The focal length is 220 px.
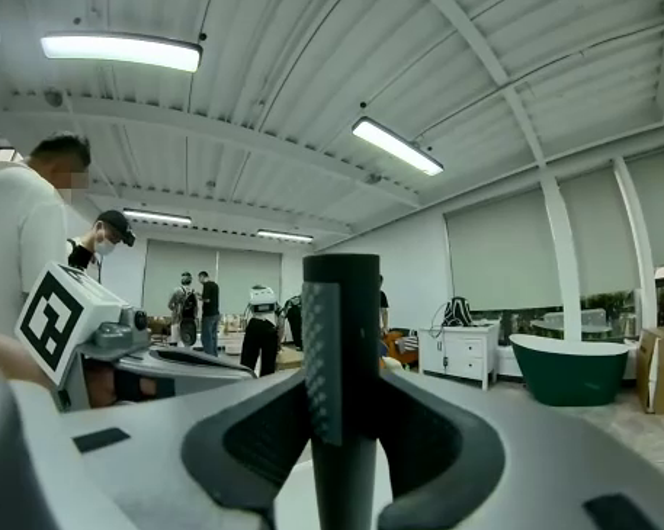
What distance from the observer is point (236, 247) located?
4735 millimetres

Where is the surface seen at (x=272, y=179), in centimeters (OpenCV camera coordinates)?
(-82.9, -117.1, 286.6)

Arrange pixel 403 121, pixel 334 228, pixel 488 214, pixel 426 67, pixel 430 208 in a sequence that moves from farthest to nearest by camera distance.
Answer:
1. pixel 334 228
2. pixel 430 208
3. pixel 488 214
4. pixel 403 121
5. pixel 426 67

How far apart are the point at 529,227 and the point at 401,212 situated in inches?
79.35

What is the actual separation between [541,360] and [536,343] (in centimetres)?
33.3

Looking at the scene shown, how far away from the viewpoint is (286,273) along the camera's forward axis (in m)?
4.979

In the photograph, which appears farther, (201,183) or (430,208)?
(430,208)

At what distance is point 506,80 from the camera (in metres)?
1.020

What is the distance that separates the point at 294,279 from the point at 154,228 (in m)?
3.218

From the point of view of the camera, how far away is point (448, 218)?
3183 mm

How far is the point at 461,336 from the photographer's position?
7.558 ft

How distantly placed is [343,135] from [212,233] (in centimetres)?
376.6

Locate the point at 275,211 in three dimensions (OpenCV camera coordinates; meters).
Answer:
(-1.032, -0.967, 3.870)

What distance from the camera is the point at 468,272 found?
2871mm

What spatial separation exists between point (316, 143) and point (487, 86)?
1.725 meters

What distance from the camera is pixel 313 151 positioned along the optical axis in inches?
88.61

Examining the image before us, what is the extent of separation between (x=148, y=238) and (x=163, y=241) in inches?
12.87

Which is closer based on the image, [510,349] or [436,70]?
[436,70]

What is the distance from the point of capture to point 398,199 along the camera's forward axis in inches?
118.74

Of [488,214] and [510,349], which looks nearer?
[510,349]

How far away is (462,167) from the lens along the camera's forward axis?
246.9 centimetres

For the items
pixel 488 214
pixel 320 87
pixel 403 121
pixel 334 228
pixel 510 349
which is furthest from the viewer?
pixel 334 228

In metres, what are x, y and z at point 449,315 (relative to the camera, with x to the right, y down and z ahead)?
(1.458, 0.644, 2.479)
